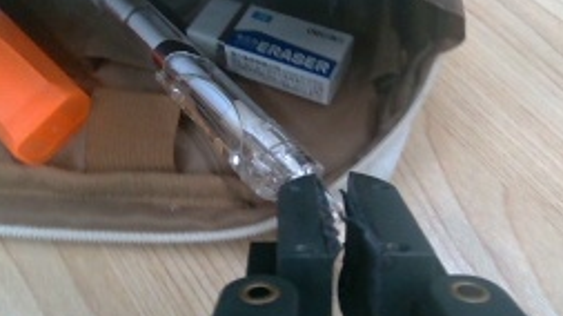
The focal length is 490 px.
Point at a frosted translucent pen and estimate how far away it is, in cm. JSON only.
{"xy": [265, 156], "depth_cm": 9.4}
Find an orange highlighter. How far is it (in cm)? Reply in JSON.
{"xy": [30, 103], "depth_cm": 11.9}
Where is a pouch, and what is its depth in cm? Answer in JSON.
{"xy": [139, 185], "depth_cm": 12.8}
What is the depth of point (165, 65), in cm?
10.3
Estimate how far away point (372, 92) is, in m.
0.133
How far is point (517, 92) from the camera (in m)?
0.143
